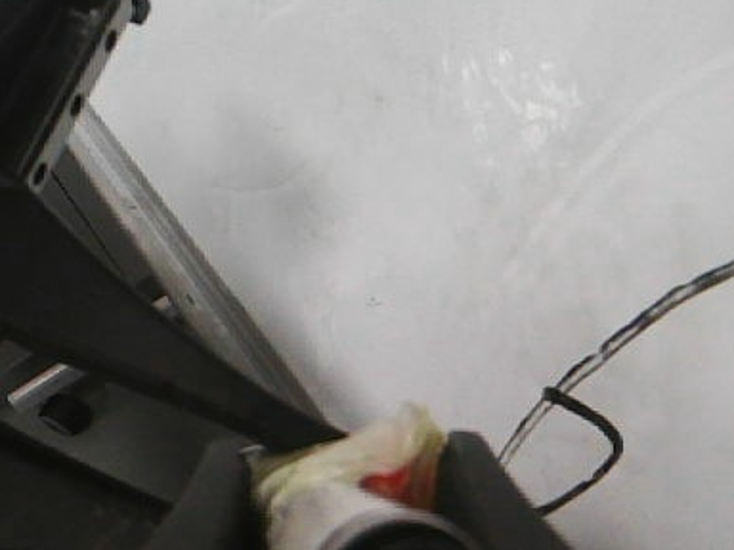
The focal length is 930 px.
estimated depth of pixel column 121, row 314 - 14 centimeters
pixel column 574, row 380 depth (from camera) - 22 centimeters
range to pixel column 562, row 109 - 22 centimeters
